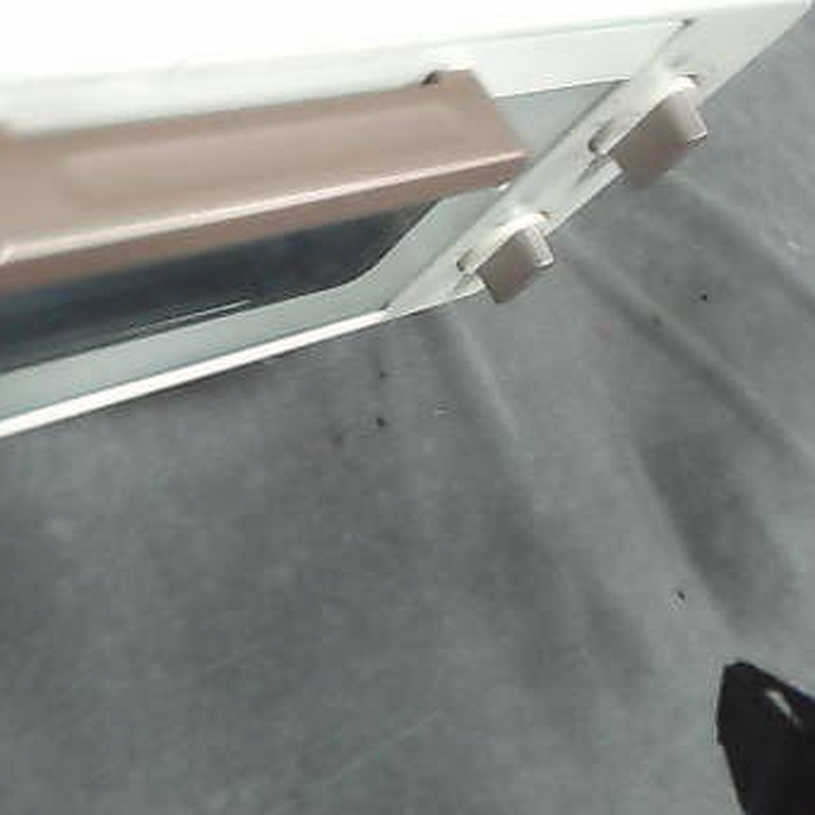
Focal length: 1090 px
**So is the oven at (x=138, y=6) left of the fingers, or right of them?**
Looks like left.

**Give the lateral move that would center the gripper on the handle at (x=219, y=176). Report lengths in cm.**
Just about 2.0 cm to the left.

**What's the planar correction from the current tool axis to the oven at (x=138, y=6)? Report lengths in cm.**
You'd move 3.4 cm to the left and 7.5 cm up.

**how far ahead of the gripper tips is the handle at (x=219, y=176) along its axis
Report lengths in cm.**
That'd be 10.4 cm.

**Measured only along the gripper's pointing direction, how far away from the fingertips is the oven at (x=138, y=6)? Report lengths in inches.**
Looks like 4.2 in.

